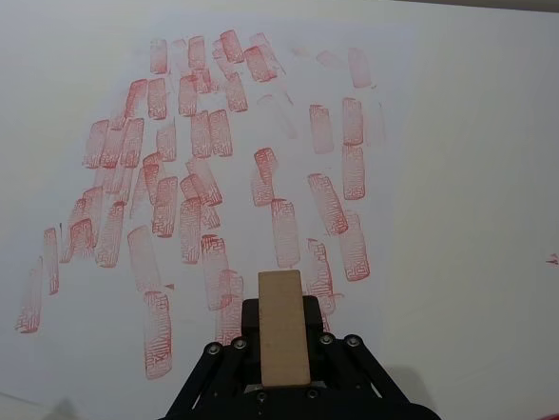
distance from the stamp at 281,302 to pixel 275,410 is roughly 5 cm
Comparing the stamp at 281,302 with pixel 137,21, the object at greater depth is pixel 137,21.
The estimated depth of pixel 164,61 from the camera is 24 cm.
